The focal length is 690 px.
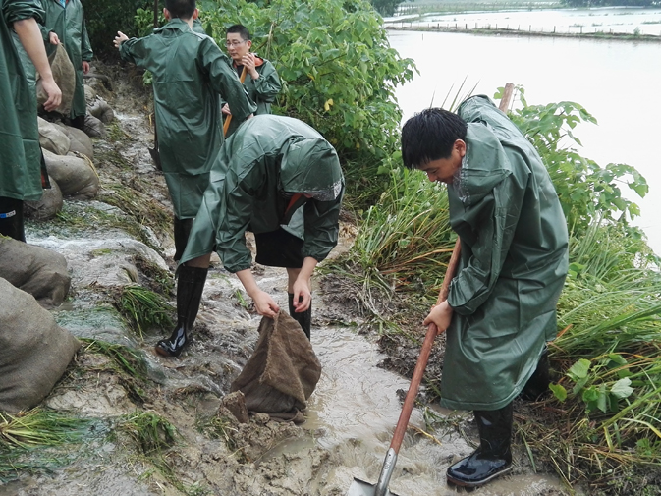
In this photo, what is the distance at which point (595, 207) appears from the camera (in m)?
4.81

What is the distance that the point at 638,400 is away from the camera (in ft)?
9.79

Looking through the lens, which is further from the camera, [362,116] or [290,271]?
[362,116]

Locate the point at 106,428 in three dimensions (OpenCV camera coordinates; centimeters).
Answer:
(-79, 64, 241)

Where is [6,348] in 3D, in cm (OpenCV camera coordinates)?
(-114, 35, 241)

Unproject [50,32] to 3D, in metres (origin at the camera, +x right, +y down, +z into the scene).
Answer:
(-2.33, -1.79, 5.69)

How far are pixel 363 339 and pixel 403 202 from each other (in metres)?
1.56

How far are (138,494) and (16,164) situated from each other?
1.77 metres

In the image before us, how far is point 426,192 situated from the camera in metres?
5.37

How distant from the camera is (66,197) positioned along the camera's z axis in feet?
16.4

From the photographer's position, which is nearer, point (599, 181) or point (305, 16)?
point (599, 181)

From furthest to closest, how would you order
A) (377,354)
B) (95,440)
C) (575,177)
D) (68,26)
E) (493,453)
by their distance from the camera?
(68,26) > (575,177) > (377,354) > (493,453) > (95,440)

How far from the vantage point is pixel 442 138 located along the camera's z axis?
7.55 ft

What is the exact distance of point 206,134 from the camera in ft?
12.9

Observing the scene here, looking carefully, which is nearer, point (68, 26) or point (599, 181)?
point (599, 181)

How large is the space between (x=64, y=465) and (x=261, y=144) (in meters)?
1.36

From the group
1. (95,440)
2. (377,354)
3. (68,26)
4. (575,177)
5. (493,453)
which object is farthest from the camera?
(68,26)

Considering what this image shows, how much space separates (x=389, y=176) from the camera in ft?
22.8

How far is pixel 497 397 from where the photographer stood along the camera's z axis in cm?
263

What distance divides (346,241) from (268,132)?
329 centimetres

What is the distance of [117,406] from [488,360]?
4.66 ft

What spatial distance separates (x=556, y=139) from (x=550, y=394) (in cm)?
209

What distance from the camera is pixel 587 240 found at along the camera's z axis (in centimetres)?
471
